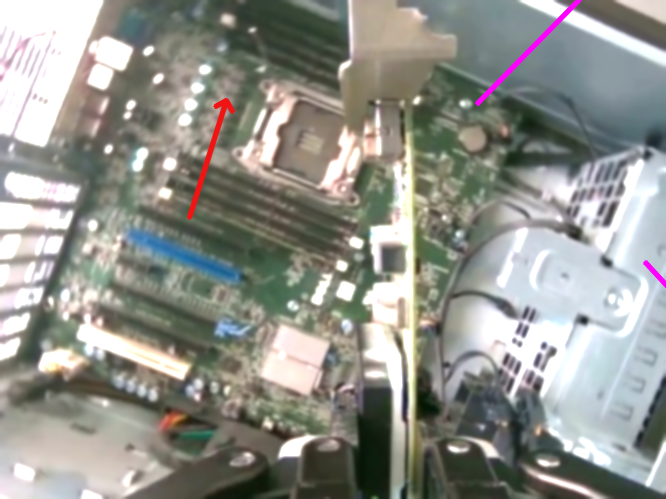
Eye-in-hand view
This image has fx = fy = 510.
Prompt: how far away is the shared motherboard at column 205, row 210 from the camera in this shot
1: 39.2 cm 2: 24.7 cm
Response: 1

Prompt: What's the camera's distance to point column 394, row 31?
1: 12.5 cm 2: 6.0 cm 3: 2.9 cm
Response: 1

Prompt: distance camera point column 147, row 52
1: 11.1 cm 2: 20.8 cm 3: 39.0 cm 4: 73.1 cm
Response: 3

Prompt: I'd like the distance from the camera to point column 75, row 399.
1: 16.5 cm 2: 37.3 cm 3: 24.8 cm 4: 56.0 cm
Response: 2

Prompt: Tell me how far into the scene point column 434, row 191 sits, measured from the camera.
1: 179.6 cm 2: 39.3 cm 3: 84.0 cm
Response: 2

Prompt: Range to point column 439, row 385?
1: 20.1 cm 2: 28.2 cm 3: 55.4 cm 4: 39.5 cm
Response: 4

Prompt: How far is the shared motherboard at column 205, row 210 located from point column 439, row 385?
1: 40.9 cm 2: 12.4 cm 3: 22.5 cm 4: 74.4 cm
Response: 3

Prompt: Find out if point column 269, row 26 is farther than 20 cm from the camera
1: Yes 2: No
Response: 1

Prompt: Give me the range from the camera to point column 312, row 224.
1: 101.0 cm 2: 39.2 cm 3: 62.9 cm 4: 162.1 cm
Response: 2

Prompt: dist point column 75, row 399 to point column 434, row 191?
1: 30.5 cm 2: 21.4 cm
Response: 1

